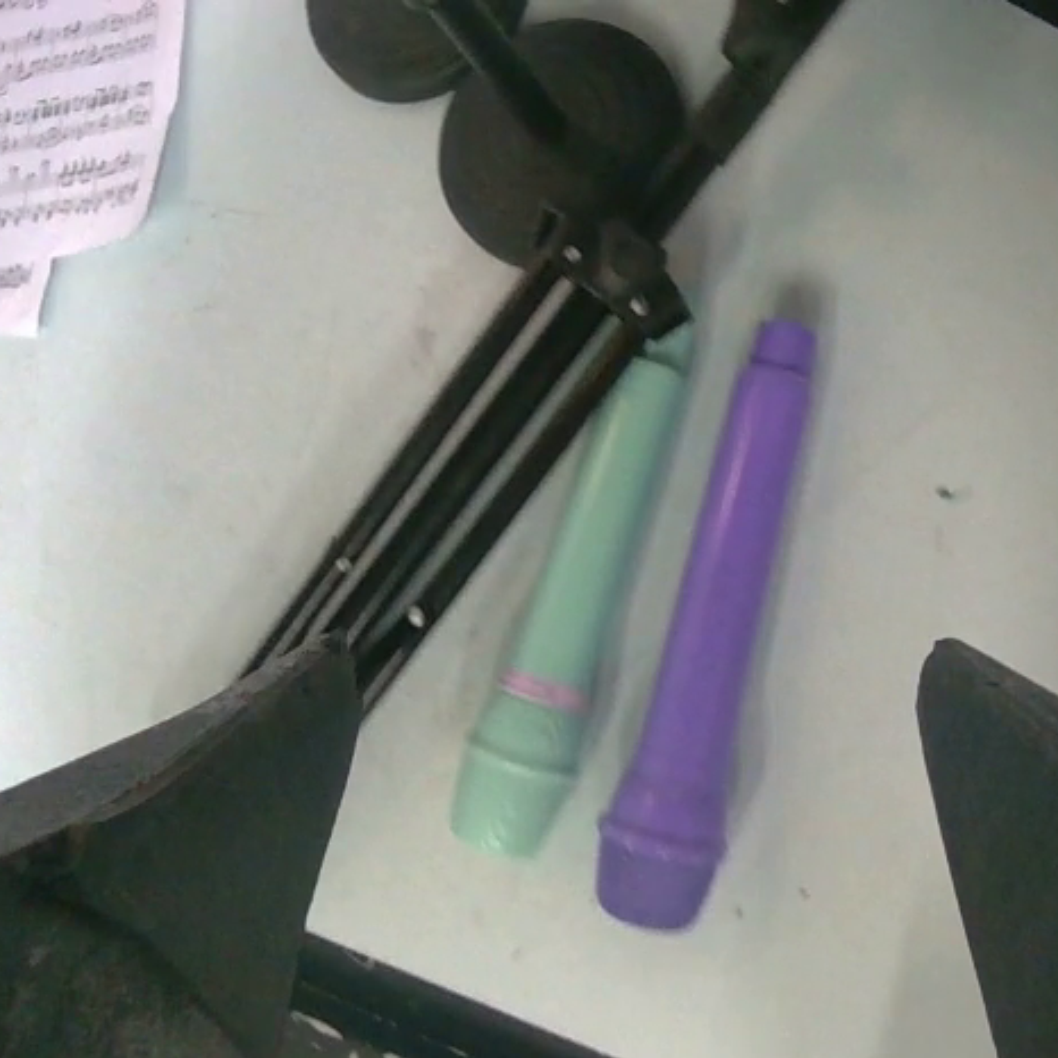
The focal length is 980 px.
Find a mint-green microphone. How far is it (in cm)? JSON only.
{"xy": [527, 739], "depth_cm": 37.0}
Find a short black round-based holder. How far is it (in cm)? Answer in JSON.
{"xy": [507, 171], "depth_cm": 42.2}
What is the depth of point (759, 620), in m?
0.39
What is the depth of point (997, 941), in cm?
11.7
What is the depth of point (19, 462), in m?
0.49
